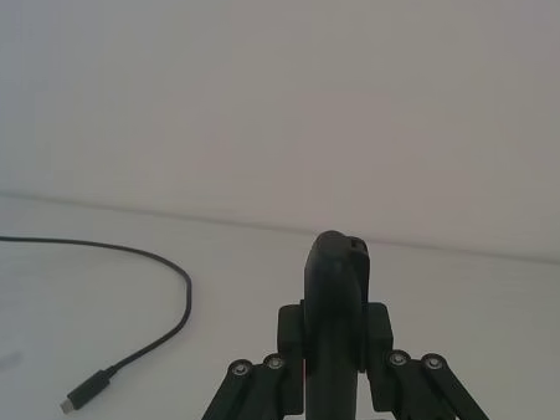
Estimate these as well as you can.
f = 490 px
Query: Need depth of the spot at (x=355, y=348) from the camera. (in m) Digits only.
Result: 0.157
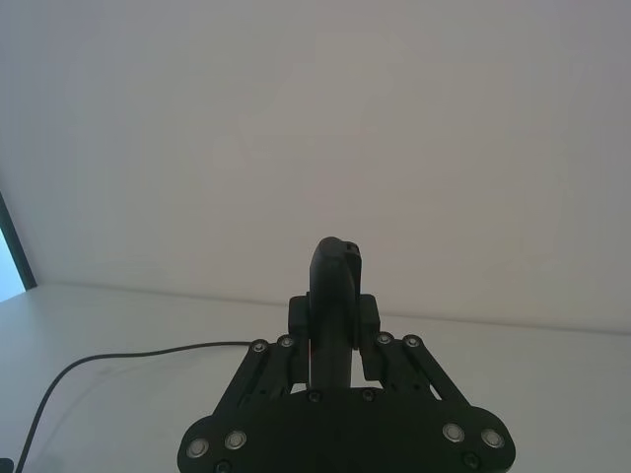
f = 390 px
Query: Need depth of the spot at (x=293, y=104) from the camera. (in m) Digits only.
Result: 0.482
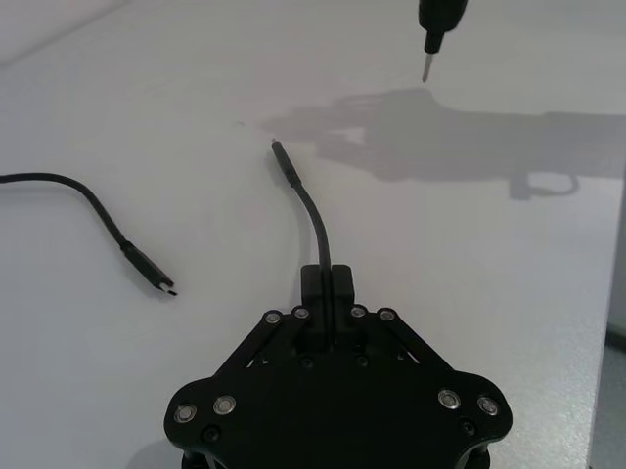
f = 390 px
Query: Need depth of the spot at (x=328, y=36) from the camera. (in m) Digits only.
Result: 0.370
